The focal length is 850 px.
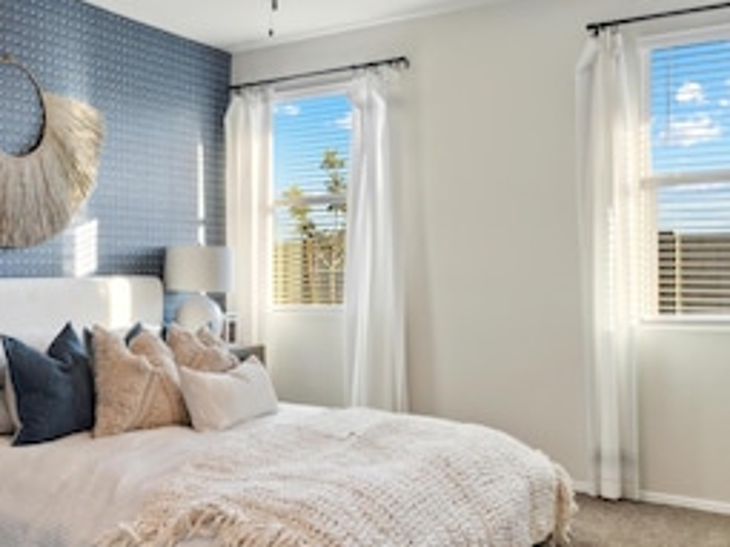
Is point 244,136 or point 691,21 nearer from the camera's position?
point 691,21

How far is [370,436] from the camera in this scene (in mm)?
3249

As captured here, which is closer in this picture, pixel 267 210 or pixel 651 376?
pixel 651 376

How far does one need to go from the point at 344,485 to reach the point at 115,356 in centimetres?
129

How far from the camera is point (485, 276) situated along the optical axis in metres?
5.02

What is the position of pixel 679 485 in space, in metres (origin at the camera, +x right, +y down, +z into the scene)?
(1.48, 1.06, 4.65)

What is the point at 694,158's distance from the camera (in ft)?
15.4

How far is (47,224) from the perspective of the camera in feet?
13.8

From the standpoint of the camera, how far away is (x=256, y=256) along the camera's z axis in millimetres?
5553

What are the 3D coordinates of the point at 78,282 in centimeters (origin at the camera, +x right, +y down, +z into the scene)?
(-152, 4, 431)

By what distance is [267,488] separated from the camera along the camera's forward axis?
248 cm

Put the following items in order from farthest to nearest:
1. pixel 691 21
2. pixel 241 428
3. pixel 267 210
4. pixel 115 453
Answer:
pixel 267 210, pixel 691 21, pixel 241 428, pixel 115 453

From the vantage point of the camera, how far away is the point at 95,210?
464 centimetres

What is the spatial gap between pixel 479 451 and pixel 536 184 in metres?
2.00

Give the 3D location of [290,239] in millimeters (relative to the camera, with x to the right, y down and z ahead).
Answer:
(-513, -222, 5607)

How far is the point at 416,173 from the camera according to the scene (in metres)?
5.16

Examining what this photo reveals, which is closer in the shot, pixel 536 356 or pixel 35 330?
pixel 35 330

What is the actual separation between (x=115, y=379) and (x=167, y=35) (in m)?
2.73

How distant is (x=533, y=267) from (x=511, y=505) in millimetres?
1930

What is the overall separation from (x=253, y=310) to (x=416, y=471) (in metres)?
2.88

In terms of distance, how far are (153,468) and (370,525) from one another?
0.77 m

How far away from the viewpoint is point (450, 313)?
510cm

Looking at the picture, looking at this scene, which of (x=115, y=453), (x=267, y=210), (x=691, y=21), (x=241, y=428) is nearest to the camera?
(x=115, y=453)
